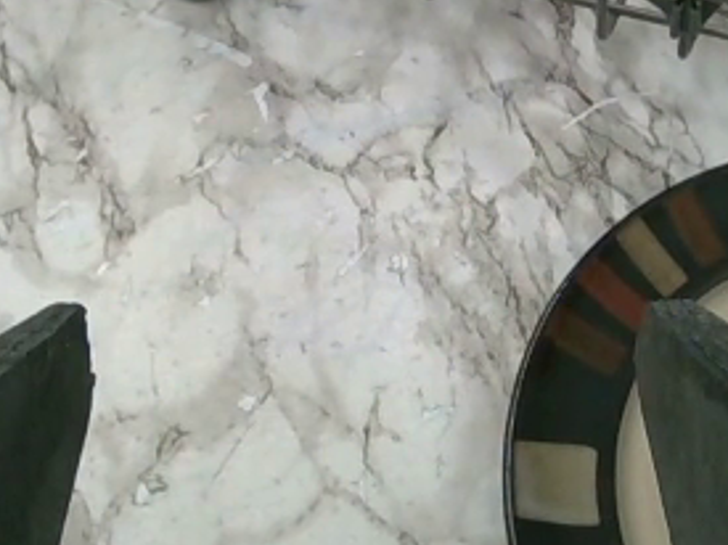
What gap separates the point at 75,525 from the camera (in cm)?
36.0

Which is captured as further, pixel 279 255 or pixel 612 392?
pixel 279 255

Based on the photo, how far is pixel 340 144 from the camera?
41.0 centimetres

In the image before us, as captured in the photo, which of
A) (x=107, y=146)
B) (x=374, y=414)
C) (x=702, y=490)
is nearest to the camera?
(x=702, y=490)

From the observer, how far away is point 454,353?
14.34 inches

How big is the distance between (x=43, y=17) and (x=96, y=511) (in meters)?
0.228

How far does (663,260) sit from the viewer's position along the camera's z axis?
0.332m

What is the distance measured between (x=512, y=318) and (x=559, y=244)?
0.034 m

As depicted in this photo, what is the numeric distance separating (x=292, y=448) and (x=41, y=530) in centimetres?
23.0

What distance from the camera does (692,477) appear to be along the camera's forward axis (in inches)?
4.86

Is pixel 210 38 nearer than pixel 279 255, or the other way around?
pixel 279 255

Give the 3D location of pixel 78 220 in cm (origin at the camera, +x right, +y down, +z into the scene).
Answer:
(-11.2, -2.1, 41.4)

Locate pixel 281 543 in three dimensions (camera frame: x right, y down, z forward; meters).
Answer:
(-0.026, 0.087, 0.345)

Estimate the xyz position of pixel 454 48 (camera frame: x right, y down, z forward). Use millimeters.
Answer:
(37, -92, 421)

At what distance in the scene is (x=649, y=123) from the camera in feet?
1.281

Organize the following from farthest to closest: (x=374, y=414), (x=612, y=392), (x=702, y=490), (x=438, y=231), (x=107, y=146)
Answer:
1. (x=107, y=146)
2. (x=438, y=231)
3. (x=374, y=414)
4. (x=612, y=392)
5. (x=702, y=490)

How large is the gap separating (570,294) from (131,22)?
242mm

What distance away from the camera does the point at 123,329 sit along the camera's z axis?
1.279 ft

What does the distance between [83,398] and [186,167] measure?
27.8 centimetres

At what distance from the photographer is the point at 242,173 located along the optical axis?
412mm

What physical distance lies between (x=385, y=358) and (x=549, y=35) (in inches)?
5.95

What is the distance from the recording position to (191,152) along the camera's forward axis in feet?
1.379

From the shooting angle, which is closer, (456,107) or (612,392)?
(612,392)
